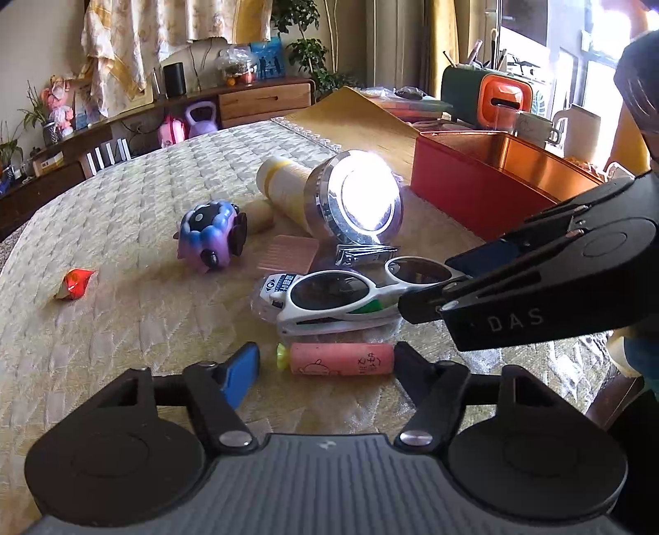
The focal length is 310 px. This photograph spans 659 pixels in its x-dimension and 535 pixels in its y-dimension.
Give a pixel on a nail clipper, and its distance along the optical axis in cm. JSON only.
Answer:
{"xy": [365, 253], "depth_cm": 20.9}

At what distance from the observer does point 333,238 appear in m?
0.204

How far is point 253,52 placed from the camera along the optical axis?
1447mm

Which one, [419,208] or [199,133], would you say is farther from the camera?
[199,133]

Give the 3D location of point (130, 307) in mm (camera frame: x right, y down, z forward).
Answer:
(-146, 25, 196)

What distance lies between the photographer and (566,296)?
68 mm

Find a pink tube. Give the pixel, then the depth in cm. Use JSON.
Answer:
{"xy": [340, 359], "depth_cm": 14.8}

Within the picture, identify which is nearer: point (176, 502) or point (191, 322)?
point (176, 502)

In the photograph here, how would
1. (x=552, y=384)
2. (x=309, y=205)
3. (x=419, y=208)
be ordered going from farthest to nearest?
(x=419, y=208), (x=309, y=205), (x=552, y=384)

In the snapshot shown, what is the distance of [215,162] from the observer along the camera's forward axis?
0.412 meters

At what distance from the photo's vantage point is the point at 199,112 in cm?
141.5

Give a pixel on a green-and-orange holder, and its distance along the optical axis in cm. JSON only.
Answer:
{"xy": [486, 95], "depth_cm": 50.1}

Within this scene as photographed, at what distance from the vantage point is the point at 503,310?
8.7 centimetres

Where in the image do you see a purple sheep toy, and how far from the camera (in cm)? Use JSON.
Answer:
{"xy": [210, 241], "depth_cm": 19.3}

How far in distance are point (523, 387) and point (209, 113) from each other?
5.769ft

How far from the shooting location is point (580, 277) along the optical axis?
0.064 metres

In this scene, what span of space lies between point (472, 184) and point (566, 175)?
0.604ft

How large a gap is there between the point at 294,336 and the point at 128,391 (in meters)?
0.099

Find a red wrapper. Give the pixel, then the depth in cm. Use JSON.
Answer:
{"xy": [74, 284], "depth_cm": 18.7}

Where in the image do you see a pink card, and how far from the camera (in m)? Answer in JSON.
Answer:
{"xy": [290, 255], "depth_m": 0.222}

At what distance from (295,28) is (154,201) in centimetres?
169.8

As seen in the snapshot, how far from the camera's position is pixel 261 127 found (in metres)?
0.558

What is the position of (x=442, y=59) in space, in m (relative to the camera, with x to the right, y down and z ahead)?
(0.622, -1.153, 1.273)
